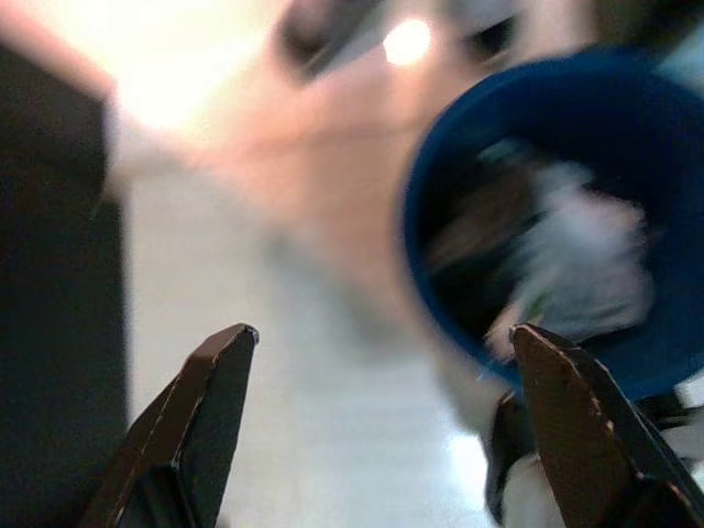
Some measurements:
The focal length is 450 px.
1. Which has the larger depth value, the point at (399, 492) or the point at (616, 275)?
the point at (399, 492)
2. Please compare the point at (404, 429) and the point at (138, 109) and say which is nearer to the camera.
the point at (404, 429)
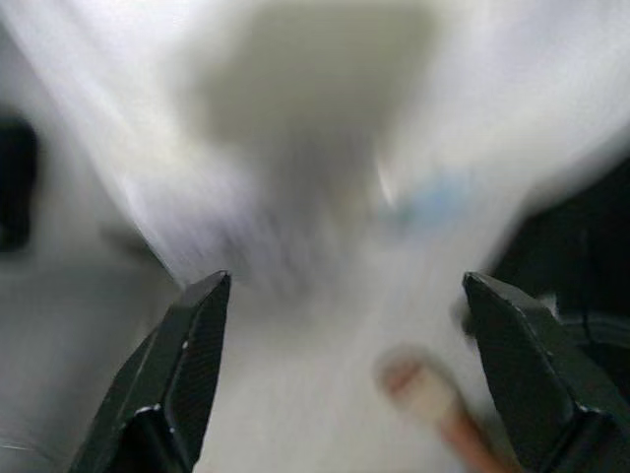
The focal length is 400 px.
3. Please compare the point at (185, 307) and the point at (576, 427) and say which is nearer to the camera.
the point at (576, 427)
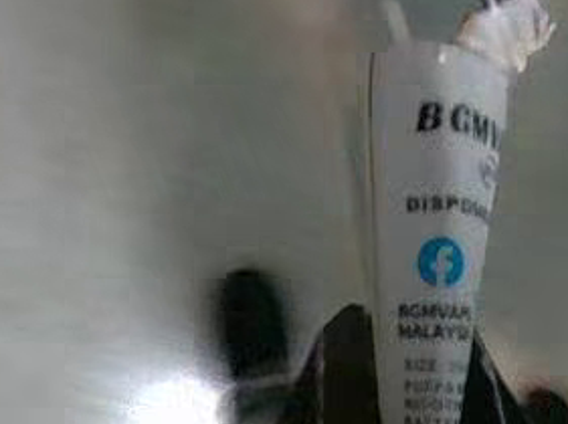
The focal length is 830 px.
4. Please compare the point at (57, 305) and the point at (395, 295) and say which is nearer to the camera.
the point at (395, 295)
